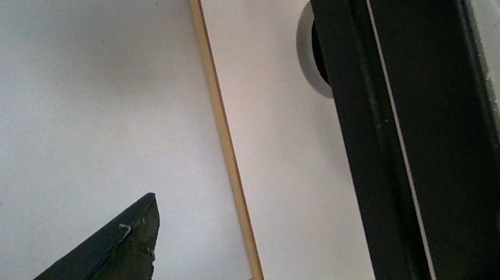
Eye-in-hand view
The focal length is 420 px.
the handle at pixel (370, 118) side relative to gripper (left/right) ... Right
